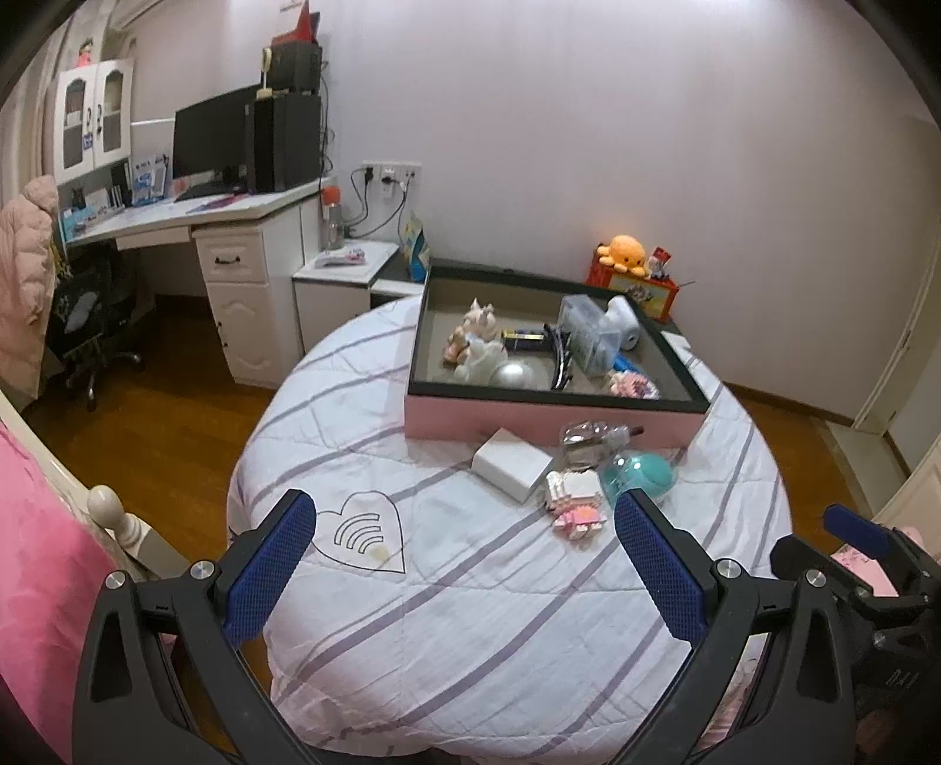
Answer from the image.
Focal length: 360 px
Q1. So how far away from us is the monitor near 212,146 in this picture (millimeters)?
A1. 990 mm.

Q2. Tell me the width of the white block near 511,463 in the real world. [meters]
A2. 0.051 m.

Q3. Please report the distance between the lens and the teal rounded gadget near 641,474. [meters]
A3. 0.255 m.

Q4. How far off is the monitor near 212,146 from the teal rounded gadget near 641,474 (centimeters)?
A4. 176.7 cm.

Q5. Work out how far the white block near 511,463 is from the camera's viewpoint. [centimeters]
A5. 26.1 cm.

